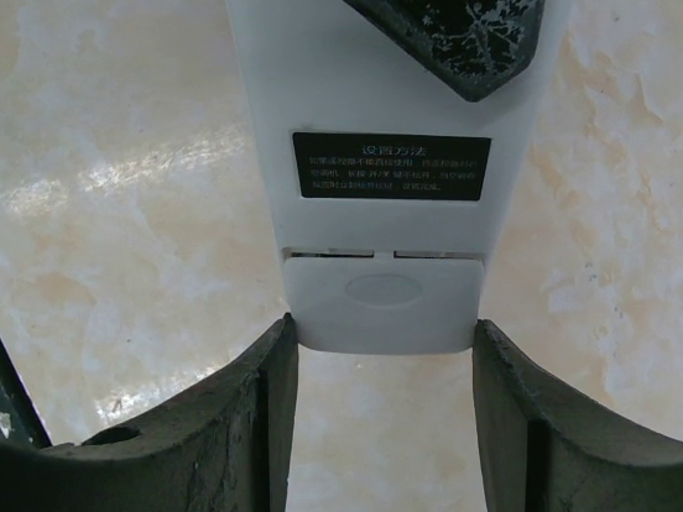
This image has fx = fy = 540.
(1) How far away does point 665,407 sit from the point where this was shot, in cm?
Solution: 27.9 centimetres.
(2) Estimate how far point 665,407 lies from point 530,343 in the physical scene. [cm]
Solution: 9.5 centimetres.
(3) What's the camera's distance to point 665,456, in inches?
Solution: 2.3 inches.
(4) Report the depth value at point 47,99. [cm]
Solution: 22.1 centimetres.
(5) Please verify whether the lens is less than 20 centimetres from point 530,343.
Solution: No.
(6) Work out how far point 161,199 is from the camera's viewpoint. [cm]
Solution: 23.3 centimetres.
